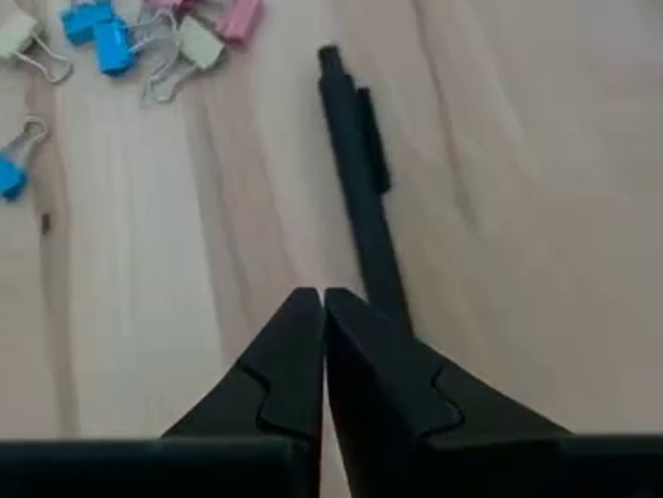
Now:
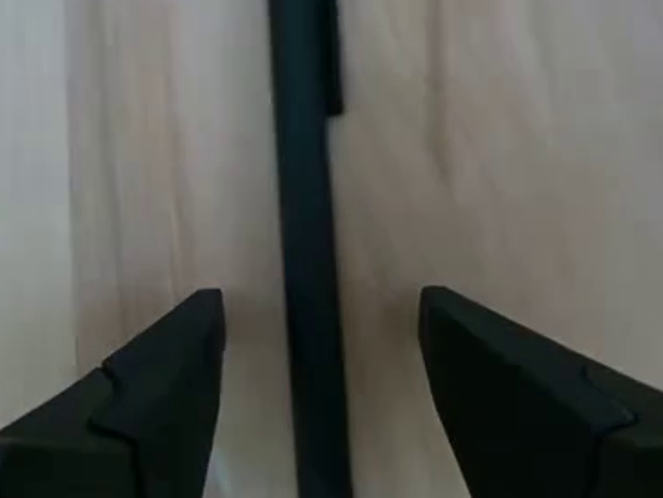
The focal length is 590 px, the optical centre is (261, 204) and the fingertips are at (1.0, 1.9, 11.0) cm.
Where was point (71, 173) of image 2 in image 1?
[209, 263]
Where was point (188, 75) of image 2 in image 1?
[279, 181]
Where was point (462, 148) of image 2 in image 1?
[482, 206]
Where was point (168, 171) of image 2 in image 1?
[278, 255]
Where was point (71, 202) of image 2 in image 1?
[211, 283]
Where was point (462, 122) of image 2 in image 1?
[478, 187]
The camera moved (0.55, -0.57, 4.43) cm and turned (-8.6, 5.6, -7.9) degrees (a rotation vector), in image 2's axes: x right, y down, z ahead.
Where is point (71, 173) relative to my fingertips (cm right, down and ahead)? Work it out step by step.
Match in image 1: (209, 263)
Lens distortion: small
Without the rotation = (209, 263) rotated by (8.6, -5.6, 7.9) degrees = (149, 163)
Parallax in x = 149 - 71 = 78 px
Pixels from centre = 149 - 261 = -112 px
Depth = (focal length * move right - pixels from centre * move ahead) / parallax = (590 * 0.55 - (-112) * 4.43) / 78 = (324.5 - (-496.16)) / 78 = 820.66 / 78 = 10.5 cm
Right of the camera = (x - centre x) * depth / focal length = (71 - 261) * 10.5 / 590 = -3.4 cm
Down from the camera = (y - centre y) * depth / focal length = (173 - 204) * 10.5 / 590 = -0.6 cm
From the fingertips = (right, down, depth) - fingertips = (-3.4, -0.6, 10.5) - (1.0, 1.9, 11.0) = (-4.4, -2.5, -0.5) cm
Between the fingers? no
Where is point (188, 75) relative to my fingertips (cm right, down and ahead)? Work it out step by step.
Match in image 1: (279, 181)
Lens distortion: small
Without the rotation = (279, 181) rotated by (8.6, -5.6, 7.9) degrees = (230, 90)
Parallax in x = 230 - 188 = 42 px
Pixels from centre = 230 - 261 = -31 px
Depth = (focal length * move right - pixels from centre * move ahead) / parallax = (590 * 0.55 - (-31) * 4.43) / 42 = (324.5 - (-137.33)) / 42 = 461.83 / 42 = 11.0 cm
Right of the camera = (x - centre x) * depth / focal length = (188 - 261) * 11.0 / 590 = -1.4 cm
Down from the camera = (y - centre y) * depth / focal length = (75 - 204) * 11.0 / 590 = -2.4 cm
From the fingertips = (right, down, depth) - fingertips = (-1.4, -2.4, 11.0) - (1.0, 1.9, 11.0) = (-2.4, -4.3, 0.0) cm
Between the fingers? no
